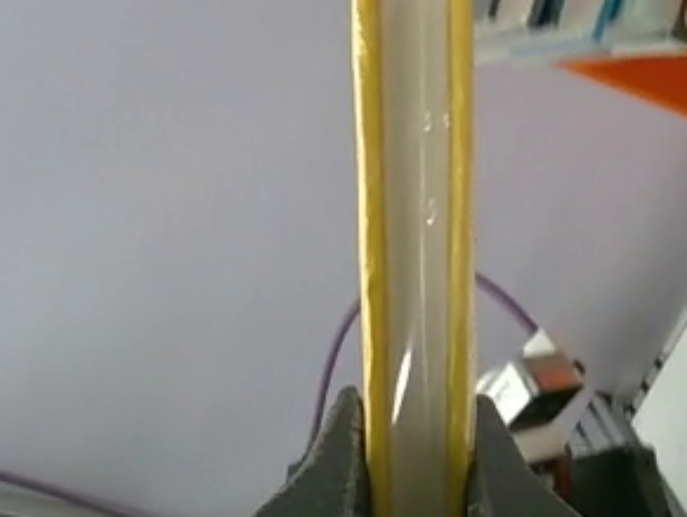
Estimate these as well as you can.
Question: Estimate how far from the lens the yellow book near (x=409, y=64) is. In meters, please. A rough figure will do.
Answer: 0.10 meters

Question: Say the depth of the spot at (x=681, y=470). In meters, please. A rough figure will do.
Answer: 0.82 meters

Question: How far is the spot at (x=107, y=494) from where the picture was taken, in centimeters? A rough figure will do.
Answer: 99 centimeters

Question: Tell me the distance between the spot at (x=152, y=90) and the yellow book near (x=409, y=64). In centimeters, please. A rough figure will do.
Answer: 73 centimeters

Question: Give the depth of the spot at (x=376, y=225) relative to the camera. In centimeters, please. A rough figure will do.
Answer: 10 centimeters

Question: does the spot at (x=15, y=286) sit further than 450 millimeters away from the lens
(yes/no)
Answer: yes

